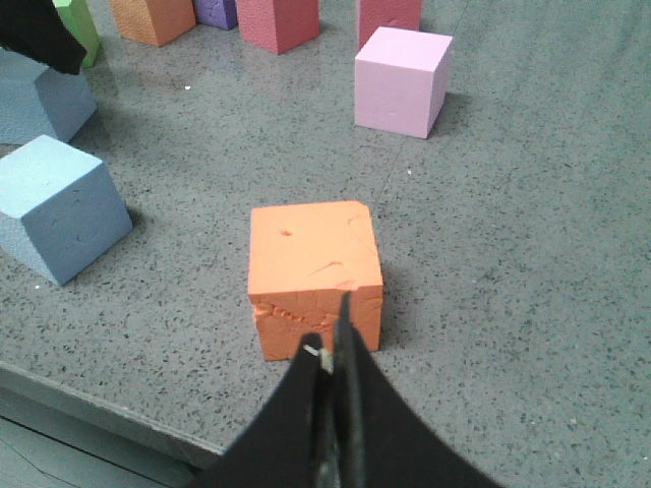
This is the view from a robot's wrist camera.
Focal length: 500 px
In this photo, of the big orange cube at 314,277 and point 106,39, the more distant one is point 106,39.
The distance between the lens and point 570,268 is 31 cm.
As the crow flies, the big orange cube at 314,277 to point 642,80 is 40 cm.
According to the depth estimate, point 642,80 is 46 cm from the camera.
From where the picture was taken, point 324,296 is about 23 cm away.
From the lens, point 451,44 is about 40 cm away.
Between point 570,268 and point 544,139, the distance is 14 cm.
